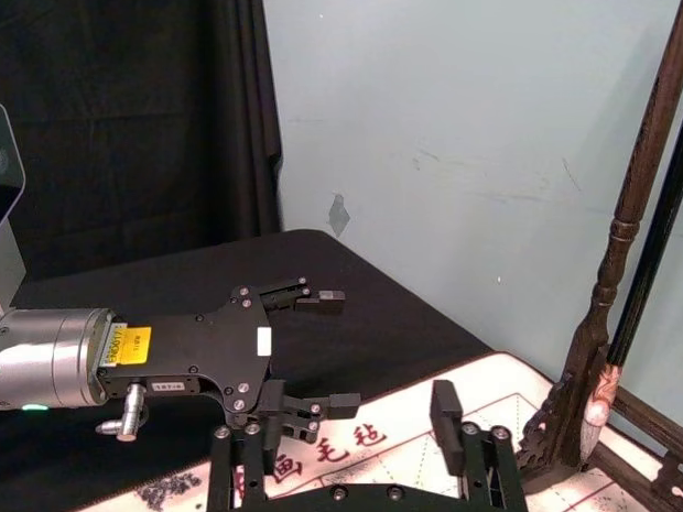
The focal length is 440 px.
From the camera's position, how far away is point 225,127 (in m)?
0.829

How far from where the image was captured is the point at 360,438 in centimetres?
35.0

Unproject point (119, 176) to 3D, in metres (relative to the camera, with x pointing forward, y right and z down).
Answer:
(0.803, -0.414, -0.148)

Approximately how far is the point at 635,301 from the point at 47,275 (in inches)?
35.57

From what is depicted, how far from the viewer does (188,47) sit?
792 millimetres

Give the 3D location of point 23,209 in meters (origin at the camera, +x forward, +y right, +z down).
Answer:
(0.741, -0.551, -0.080)

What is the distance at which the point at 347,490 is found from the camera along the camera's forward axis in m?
0.102

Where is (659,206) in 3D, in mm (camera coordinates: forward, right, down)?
(194, 143, -22)

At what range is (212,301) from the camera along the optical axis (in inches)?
21.59

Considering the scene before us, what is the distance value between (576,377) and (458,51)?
32.4cm

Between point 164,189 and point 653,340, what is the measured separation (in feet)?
2.663

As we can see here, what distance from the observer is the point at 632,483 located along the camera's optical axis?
0.250 m

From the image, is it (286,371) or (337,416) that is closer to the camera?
(337,416)

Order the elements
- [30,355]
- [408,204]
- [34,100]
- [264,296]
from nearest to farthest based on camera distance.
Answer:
[30,355]
[264,296]
[408,204]
[34,100]

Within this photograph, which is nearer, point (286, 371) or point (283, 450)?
point (283, 450)

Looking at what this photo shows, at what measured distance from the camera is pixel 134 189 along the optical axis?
0.824 meters

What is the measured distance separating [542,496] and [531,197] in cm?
24.0

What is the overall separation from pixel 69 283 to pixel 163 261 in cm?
12.6

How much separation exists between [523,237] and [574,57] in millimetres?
154

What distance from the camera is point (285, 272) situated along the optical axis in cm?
61.8

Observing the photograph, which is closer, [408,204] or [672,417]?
[672,417]

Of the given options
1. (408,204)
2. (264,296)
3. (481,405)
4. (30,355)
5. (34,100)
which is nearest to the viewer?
(30,355)

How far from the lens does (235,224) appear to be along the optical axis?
889 mm
